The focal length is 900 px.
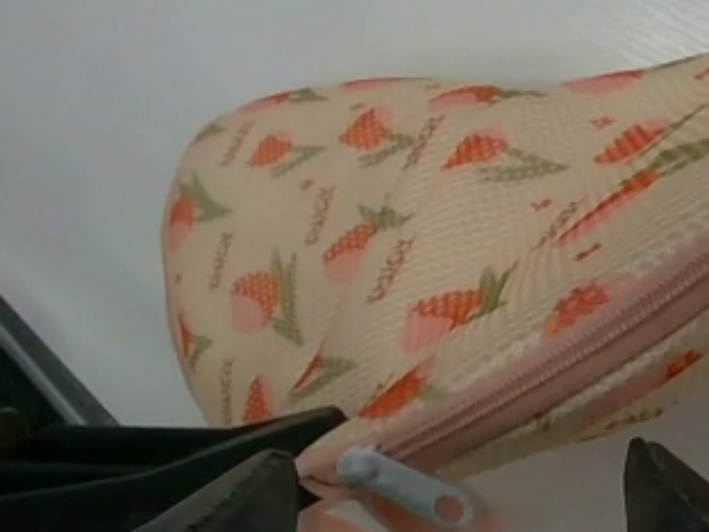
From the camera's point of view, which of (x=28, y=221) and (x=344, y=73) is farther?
(x=28, y=221)

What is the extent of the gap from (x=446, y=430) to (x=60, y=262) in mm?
431

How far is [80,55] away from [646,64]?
1.135ft

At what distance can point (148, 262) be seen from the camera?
49.3 cm

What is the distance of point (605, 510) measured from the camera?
309 millimetres

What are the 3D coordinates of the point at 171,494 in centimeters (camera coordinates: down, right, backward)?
(4.3, -3.4, -17.2)

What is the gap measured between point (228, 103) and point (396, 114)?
0.652ft

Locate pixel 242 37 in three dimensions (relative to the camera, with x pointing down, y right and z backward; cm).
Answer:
(-10.8, -5.2, -45.2)

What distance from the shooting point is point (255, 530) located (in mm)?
120

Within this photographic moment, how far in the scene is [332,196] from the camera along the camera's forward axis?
0.265 m

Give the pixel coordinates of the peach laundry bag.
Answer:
[510,219]

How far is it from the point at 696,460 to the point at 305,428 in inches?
6.51

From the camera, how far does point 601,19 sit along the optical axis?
1.061 ft

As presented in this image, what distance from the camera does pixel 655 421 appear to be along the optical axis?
0.977ft

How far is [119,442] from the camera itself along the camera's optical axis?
8.28 inches

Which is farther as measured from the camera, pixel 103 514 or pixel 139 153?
pixel 139 153

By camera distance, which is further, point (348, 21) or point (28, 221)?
point (28, 221)

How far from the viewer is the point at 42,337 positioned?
55.9cm
